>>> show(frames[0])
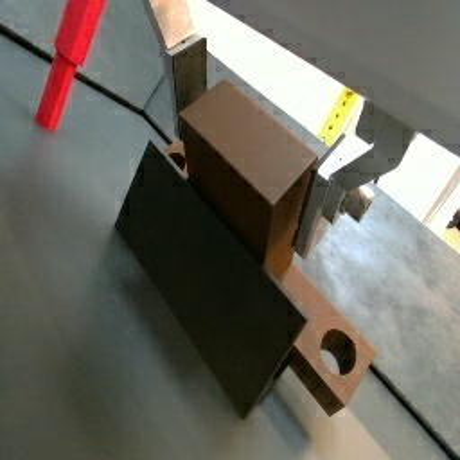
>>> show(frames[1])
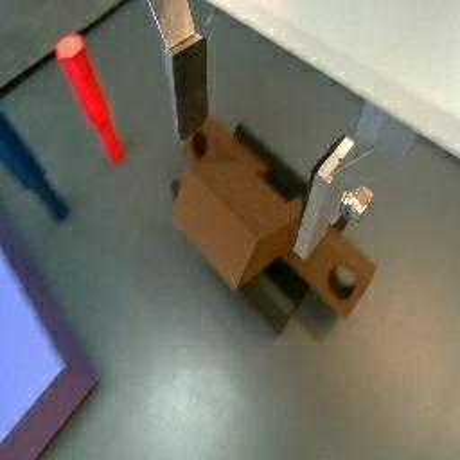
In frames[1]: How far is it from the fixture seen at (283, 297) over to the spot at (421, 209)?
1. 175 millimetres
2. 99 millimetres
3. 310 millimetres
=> 1
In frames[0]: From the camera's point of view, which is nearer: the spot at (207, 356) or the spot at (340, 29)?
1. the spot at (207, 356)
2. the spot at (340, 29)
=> 2
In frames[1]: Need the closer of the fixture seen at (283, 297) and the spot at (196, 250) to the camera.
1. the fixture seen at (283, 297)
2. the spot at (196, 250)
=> 1
